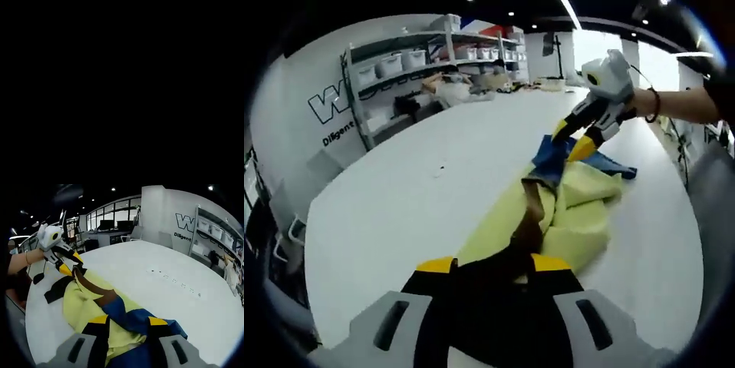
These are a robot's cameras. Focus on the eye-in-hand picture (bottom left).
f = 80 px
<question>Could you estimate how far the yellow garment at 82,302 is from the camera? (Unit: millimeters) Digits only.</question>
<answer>152</answer>
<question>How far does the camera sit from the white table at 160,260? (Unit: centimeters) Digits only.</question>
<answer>42.3</answer>
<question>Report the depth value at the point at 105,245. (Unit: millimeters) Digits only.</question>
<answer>1998</answer>
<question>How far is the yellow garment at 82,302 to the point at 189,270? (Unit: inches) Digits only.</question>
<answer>20.5</answer>
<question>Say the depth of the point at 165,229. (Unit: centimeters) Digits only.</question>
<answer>178.8</answer>
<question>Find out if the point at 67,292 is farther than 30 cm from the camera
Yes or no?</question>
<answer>No.</answer>
